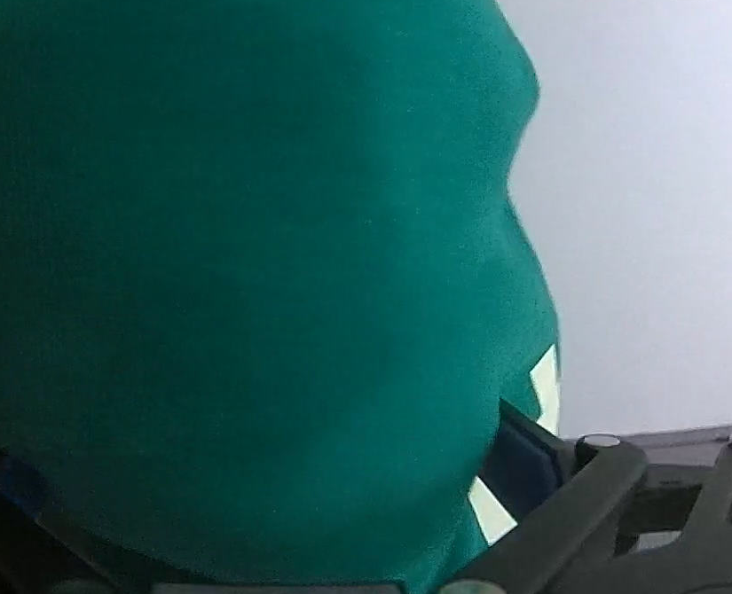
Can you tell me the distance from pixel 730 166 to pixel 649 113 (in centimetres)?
25.1

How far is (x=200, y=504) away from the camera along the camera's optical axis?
90 mm

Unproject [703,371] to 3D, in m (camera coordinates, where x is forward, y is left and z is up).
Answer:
(1.657, -0.944, -0.219)

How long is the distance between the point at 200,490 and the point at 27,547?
28 millimetres

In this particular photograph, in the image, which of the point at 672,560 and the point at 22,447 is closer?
the point at 672,560

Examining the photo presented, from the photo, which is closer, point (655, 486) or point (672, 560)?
point (672, 560)

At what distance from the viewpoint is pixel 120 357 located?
0.263ft

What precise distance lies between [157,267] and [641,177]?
154.6 cm

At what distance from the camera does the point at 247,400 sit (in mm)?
84

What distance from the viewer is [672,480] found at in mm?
93

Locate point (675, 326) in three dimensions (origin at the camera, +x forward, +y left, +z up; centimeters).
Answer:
(160.5, -82.2, -8.8)

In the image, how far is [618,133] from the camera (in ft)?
4.598

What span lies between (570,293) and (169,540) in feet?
5.303

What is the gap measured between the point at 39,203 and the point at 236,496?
0.048 m

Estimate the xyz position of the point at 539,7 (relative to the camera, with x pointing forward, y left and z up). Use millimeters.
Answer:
(1304, -395, 620)

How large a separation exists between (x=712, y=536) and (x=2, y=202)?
9.8 cm

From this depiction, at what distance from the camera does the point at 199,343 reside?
0.263 feet

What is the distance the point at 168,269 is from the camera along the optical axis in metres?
0.076

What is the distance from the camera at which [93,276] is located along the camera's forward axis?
76 mm

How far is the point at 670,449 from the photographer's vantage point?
1741mm
